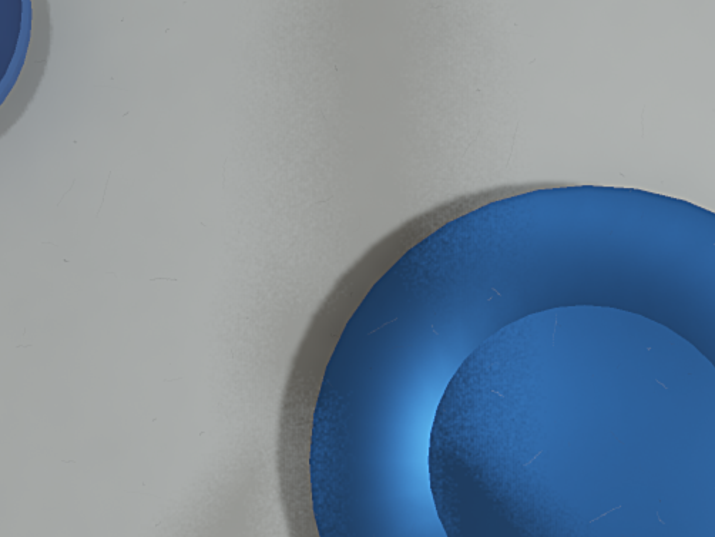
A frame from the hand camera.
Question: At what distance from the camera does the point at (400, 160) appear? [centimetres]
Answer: roughly 37.8cm

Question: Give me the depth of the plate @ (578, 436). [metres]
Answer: roughly 0.358m

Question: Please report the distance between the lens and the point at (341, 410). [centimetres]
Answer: roughly 35.5cm

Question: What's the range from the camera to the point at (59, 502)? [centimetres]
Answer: roughly 37.0cm

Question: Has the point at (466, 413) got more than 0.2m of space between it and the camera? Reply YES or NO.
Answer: YES

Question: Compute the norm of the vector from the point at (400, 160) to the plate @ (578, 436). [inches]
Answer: roughly 5.2in

